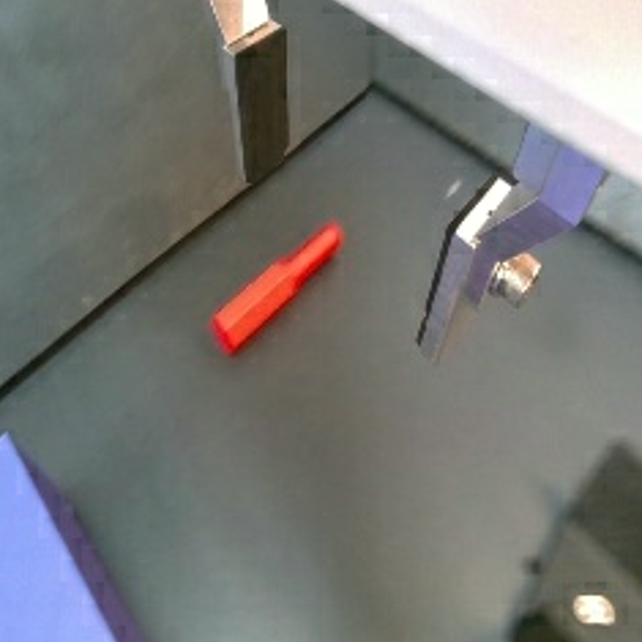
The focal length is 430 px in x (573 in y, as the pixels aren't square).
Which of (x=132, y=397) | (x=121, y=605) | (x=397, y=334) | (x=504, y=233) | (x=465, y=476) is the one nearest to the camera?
(x=504, y=233)

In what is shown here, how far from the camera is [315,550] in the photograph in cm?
22.0

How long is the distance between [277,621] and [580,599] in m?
0.144

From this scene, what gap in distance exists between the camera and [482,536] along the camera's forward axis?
22.4cm

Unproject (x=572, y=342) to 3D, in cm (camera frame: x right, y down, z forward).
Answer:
(16.6, 1.1, 28.3)

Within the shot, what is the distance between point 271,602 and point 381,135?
29.9cm

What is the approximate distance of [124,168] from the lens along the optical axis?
0.289m

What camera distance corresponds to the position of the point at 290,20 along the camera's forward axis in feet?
1.166

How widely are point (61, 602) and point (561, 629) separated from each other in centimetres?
19.1

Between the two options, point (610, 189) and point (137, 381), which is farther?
point (610, 189)

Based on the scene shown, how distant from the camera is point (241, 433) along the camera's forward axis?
0.820 ft

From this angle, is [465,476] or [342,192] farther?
[342,192]

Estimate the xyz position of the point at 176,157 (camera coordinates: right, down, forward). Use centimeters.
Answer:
(-10.5, -8.9, 30.8)

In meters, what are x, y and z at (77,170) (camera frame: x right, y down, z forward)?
(-0.158, -0.073, 0.273)

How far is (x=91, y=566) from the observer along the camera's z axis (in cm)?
19.0

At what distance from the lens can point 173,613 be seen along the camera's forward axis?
0.673 ft

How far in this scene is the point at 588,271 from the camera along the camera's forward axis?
1.023 ft

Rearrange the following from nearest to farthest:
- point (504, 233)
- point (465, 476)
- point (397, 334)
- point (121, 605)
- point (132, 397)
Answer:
point (504, 233) → point (121, 605) → point (465, 476) → point (132, 397) → point (397, 334)

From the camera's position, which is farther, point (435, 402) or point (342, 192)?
point (342, 192)

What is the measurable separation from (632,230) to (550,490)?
17.5 centimetres

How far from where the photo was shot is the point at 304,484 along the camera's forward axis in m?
0.236

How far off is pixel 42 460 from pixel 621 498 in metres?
0.308
